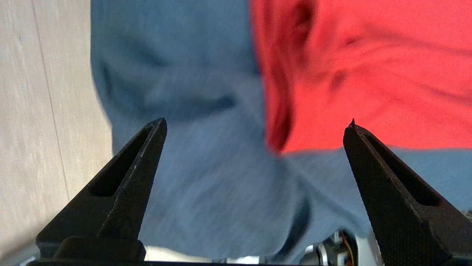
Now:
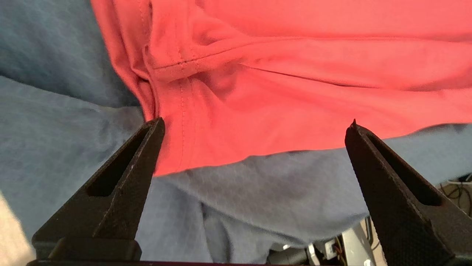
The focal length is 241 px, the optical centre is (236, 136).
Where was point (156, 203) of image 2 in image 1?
[261, 169]
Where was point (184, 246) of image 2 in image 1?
[273, 213]
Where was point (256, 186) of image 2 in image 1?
[344, 170]
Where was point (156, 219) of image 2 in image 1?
[257, 184]
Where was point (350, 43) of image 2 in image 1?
[448, 55]
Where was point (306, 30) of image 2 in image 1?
[414, 37]
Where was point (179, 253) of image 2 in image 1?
[266, 219]
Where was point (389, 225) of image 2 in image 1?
on the gripper
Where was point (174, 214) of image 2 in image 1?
[273, 182]
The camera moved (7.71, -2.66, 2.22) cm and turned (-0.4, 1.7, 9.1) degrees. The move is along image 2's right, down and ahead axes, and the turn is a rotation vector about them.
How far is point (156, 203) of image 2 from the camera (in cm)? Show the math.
Match in image 1: (261, 169)
Lens distortion: small
Corrected for the turn = (261, 169) rotated by (0.4, -1.7, -9.1) degrees = (259, 163)
Parallax in x = 259 − 156 = 103 px
Pixels from centre = 259 − 236 = 23 px
Depth = (focal length × move right − pixels from centre × move ahead) / parallax = (241 × 7.71 − 23 × 2.22) / 103 = (1858.11 − 51.06) / 103 = 1807.05 / 103 = 17.5 cm
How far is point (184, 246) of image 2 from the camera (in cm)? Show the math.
Match in image 1: (273, 213)
Lens distortion: small
Corrected for the turn = (273, 213) rotated by (0.4, -1.7, -9.1) degrees = (277, 205)
Parallax in x = 277 − 184 = 93 px
Pixels from centre = 277 − 236 = 41 px
Depth = (focal length × move right − pixels from centre × move ahead) / parallax = (241 × 7.71 − 41 × 2.22) / 93 = (1858.11 − 91.02) / 93 = 1767.09 / 93 = 19.0 cm
